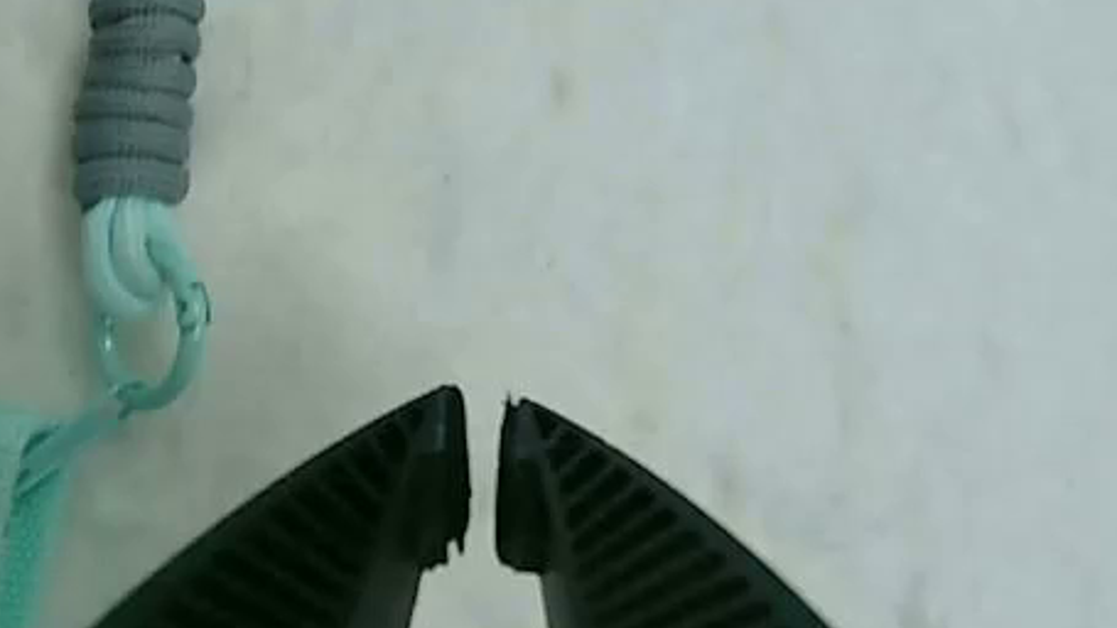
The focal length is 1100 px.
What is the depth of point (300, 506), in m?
0.114
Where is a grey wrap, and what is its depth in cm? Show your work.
Pixel: (131, 109)
Endpoints: (81, 88), (189, 98)
Apparent size = √((189 − 81)² + (98 − 88)²) = 108 px
True size ≈ 1.7 cm
Distance = focal length × true size / apparent size = 1100 × 1.7 / 108 = 17.3 cm
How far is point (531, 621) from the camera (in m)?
0.179
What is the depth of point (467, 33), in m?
0.202
